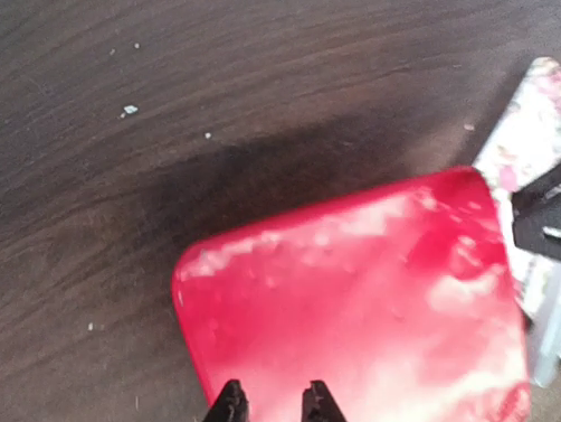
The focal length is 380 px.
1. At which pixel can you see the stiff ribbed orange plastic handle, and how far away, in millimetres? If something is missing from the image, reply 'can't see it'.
can't see it
